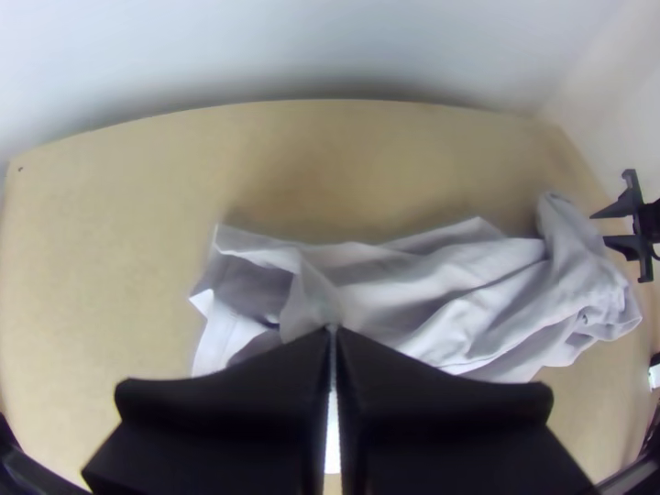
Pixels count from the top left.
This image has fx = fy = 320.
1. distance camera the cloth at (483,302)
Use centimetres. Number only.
21.4
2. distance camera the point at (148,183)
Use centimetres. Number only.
26.2
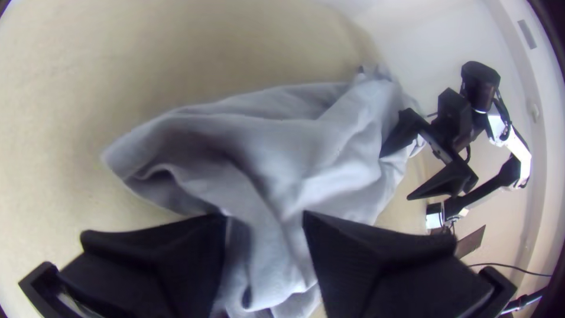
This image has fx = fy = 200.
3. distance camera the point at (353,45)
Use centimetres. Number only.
39.8
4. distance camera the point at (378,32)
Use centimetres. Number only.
88.4
